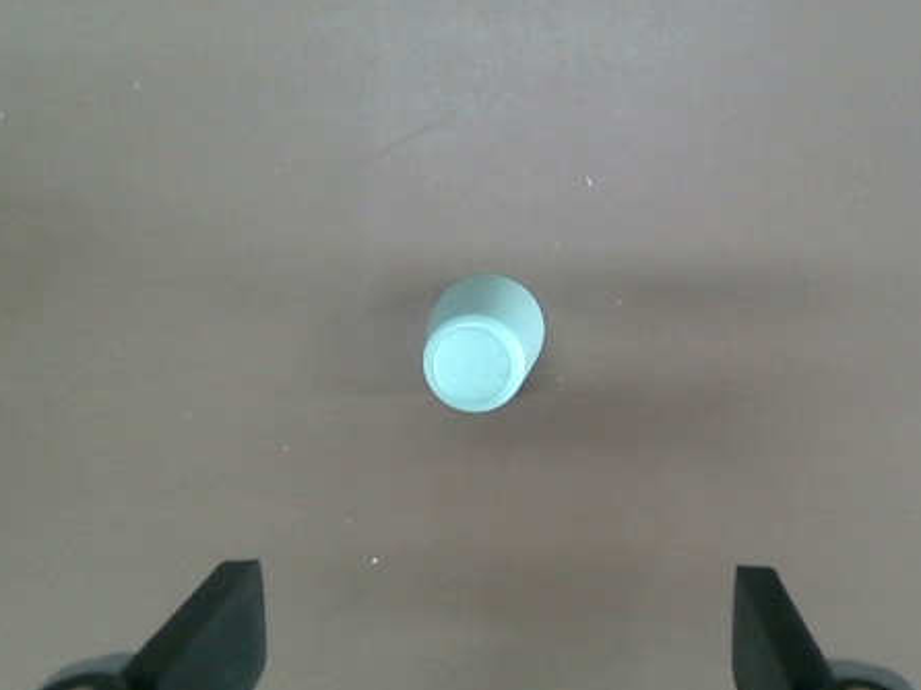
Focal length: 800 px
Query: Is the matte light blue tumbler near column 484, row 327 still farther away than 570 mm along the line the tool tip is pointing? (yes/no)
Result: No.
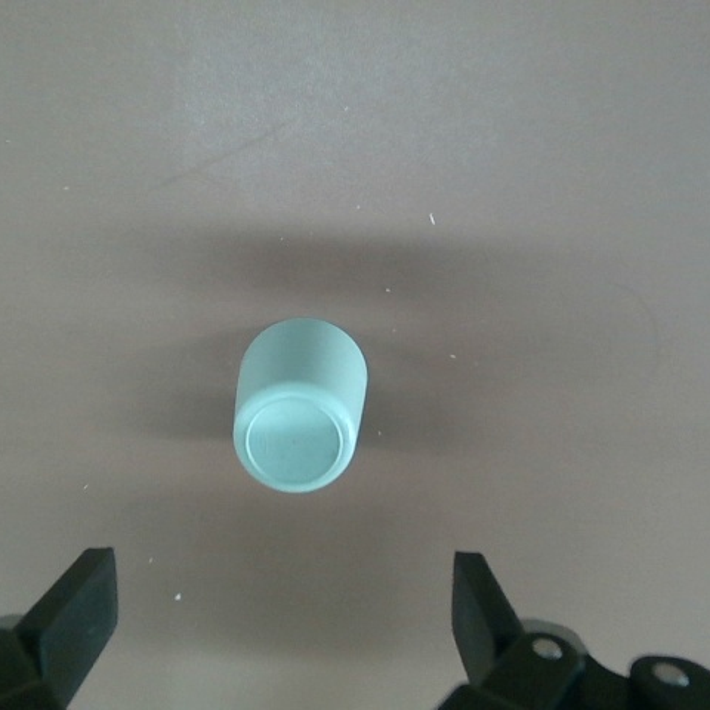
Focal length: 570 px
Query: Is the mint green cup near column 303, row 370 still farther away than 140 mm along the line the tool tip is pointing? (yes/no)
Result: No.
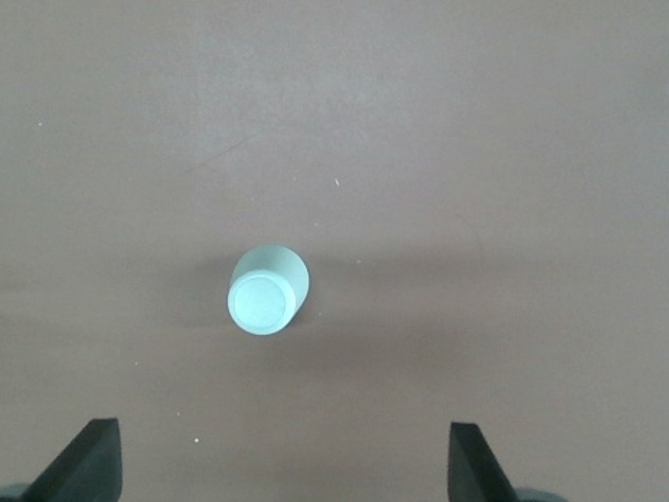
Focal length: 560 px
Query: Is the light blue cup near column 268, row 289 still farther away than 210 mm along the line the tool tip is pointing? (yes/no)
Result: Yes.
